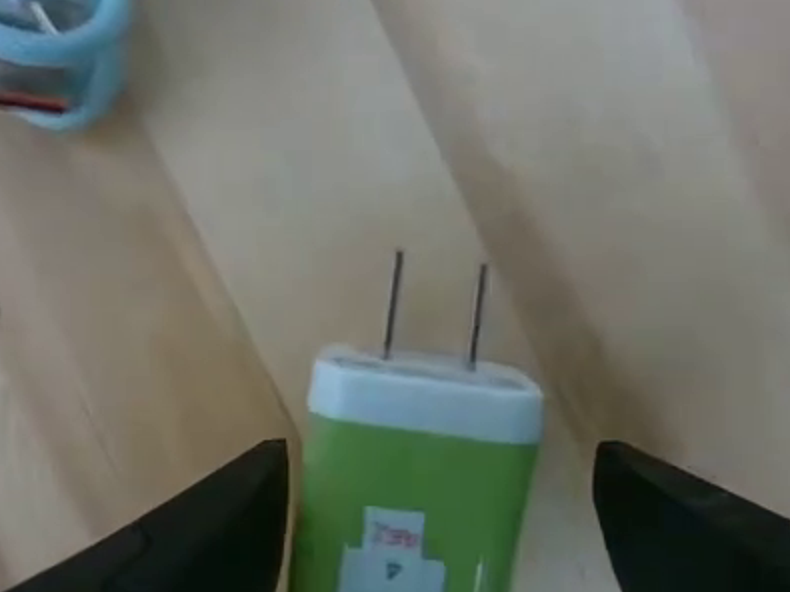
Prompt: Looking at this frame, how far are the fingertips from the green-and-white plug charger at (411, 515)?
(A) 4 centimetres
(B) 2 centimetres
Response: (B) 2 centimetres

